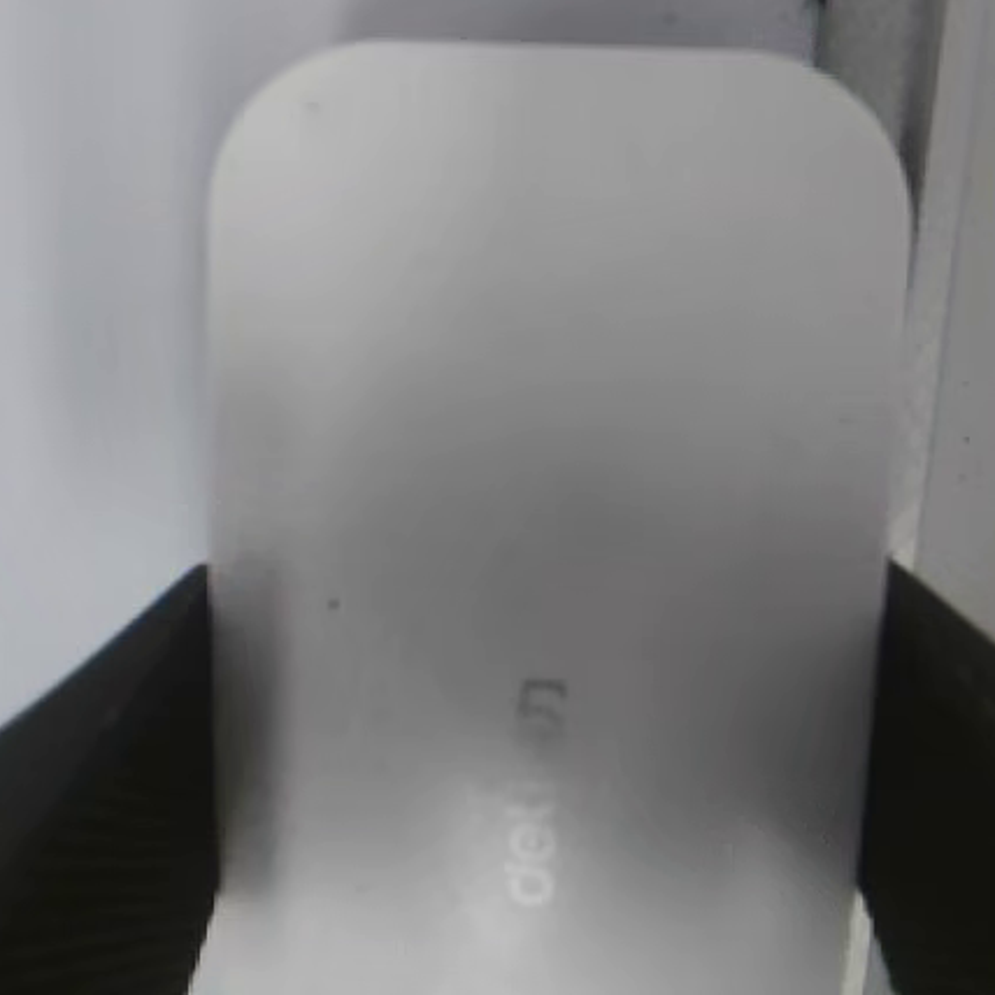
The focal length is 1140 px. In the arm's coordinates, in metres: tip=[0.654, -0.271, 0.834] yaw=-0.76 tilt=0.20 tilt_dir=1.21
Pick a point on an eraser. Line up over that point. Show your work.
Eraser: at (554, 461)
Where the gripper would land: (536, 633)
Error right in the image ≈ 0.003 m
Error up in the image ≈ 0.025 m
Image right, in the arm's axes = (cos(yaw), sin(yaw)) = (cos(-0.76), sin(-0.76)) = (0.725, -0.689)
Image up, in the arm's axes = (-sin(yaw), cos(yaw)) = (0.689, 0.725)
Move = error right · image right + error up · image up = 0.003 · (0.725, -0.689) + 0.025 · (0.689, 0.725) = (0.019, 0.016) m
New position = tip + move = (0.654, -0.271) + (0.019, 0.016) = (0.673, -0.255) m
Length of the move = √(0.019² + 0.016²) = 0.025 m
Lined up before moving (within 0.02 m)? 0.025 ≥ 0.02, so no
